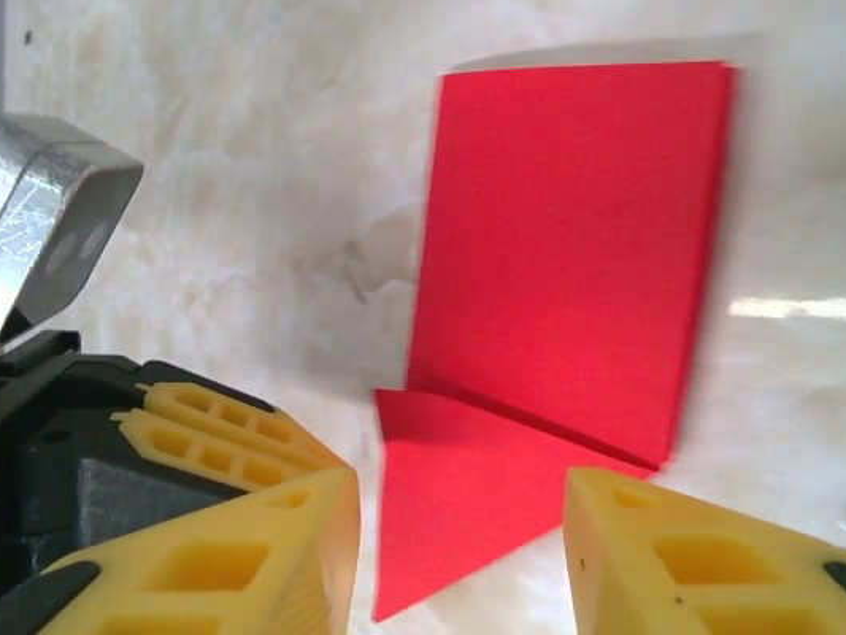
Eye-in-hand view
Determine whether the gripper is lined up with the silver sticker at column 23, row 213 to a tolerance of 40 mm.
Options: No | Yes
No
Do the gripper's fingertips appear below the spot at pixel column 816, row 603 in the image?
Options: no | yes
no
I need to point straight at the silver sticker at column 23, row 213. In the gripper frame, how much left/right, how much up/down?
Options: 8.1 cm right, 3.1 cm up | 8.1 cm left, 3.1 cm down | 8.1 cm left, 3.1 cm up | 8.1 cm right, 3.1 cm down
8.1 cm left, 3.1 cm up
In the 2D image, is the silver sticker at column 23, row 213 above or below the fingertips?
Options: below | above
above
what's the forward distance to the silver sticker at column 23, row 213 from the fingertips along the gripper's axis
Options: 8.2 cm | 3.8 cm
3.8 cm
